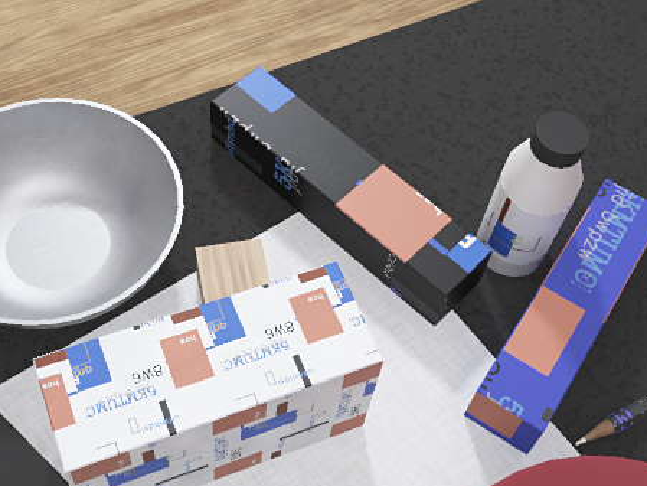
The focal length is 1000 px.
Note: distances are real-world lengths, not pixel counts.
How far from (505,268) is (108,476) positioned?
283 millimetres

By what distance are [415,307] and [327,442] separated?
10.2cm

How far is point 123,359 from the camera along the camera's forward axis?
0.491 m

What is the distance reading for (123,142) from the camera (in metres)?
0.629

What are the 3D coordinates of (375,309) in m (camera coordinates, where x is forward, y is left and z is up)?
(0.620, -0.032, -0.041)

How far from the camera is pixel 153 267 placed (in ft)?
1.854

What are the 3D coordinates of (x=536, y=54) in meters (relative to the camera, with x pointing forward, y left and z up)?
(0.746, -0.160, 0.142)

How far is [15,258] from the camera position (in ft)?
2.014

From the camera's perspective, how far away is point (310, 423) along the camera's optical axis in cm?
53.9

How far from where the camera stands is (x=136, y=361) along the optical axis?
0.491 m

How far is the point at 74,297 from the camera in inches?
23.71

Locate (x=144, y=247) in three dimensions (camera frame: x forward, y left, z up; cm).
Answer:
(61.3, 11.0, -0.3)

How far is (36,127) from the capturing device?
0.629 meters

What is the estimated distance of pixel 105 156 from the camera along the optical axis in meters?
0.637
